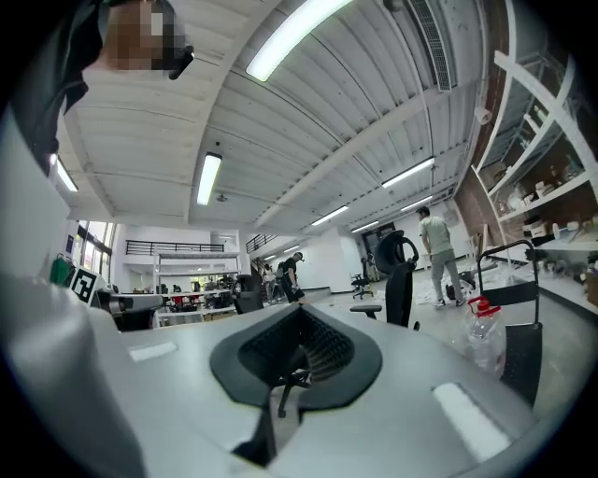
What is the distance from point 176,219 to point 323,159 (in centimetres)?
353.2

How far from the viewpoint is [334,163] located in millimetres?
2162

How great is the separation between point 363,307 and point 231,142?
2343 millimetres

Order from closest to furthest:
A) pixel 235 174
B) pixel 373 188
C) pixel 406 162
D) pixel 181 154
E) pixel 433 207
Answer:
pixel 181 154 < pixel 235 174 < pixel 406 162 < pixel 373 188 < pixel 433 207

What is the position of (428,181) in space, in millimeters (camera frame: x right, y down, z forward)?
(3777, -1639, 3267)

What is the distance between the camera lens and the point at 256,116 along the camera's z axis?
4.306 feet

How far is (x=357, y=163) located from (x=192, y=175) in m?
2.818

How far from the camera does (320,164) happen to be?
90.17 inches

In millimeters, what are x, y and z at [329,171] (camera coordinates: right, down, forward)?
(455, -1131, 2319)

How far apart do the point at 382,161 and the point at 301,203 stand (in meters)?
2.133

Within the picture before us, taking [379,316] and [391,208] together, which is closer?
[379,316]

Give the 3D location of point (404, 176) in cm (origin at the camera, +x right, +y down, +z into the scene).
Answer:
(199.2, -116.6, 232.0)

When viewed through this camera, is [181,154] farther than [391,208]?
No

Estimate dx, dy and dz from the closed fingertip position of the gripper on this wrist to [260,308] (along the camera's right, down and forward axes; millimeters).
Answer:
(-249, 380, 655)

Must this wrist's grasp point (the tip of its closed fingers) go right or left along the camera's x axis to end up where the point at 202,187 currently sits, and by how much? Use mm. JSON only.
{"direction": "left", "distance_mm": 1452}

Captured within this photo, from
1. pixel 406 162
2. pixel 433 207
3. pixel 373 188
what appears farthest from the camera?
pixel 433 207

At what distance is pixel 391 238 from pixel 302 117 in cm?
179.1

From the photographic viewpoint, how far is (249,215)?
3599 millimetres

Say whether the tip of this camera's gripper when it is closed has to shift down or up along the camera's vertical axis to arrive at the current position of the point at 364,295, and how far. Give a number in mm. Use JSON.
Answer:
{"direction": "down", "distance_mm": 1825}

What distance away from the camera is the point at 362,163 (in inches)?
95.71

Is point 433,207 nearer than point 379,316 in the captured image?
No

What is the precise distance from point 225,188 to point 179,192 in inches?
35.40

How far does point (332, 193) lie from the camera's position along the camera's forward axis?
3.376 metres

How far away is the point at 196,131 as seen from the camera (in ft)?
3.619

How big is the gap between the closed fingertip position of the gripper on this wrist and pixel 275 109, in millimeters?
1949

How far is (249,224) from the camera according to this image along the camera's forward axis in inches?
155.63

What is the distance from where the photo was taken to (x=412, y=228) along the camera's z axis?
4.614 meters
